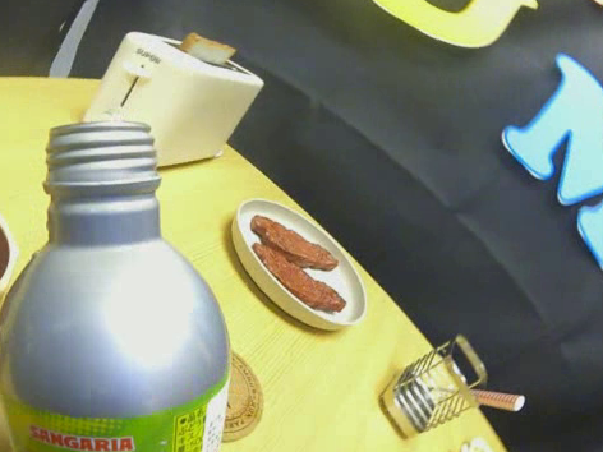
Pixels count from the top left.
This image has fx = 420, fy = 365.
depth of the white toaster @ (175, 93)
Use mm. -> 438
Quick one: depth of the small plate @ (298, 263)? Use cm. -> 50
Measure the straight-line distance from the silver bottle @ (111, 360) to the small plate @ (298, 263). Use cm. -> 43
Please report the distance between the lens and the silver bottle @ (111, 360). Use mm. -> 71
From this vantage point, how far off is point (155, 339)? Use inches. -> 3
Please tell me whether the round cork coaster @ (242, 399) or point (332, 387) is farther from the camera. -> point (332, 387)
